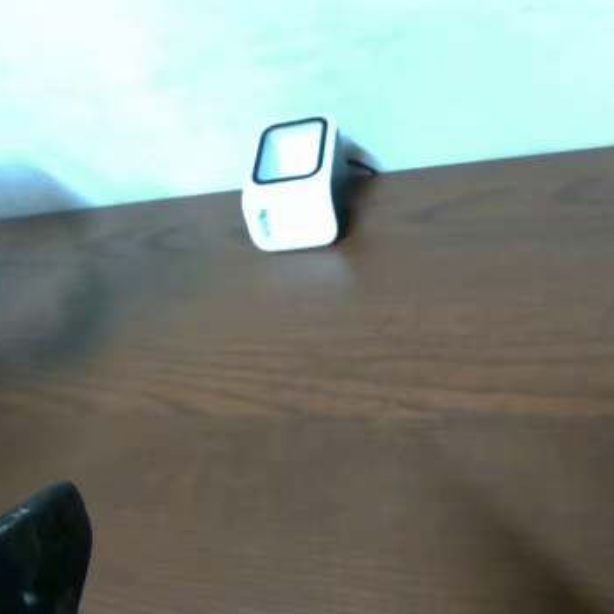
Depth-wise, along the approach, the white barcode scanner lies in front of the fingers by 429 mm.
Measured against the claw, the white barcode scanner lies left.
